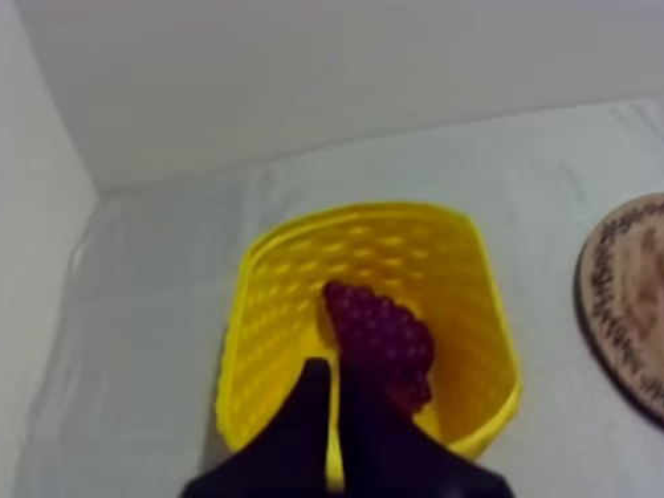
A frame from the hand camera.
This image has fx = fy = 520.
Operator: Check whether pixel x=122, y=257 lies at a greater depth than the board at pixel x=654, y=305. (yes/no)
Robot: Yes
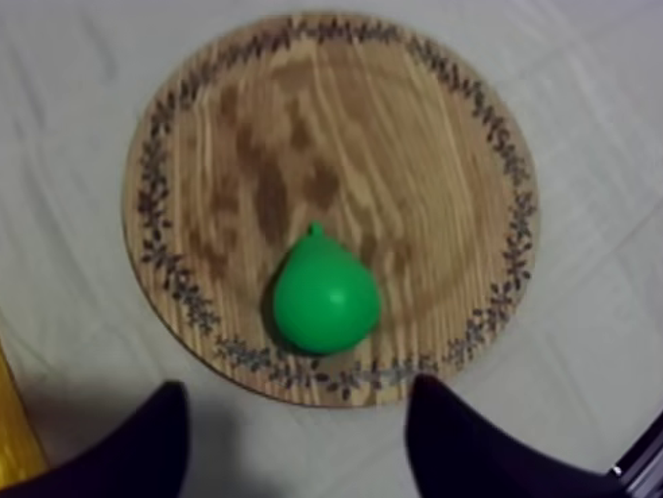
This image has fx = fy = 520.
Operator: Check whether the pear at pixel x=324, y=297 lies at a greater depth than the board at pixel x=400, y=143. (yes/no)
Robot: No
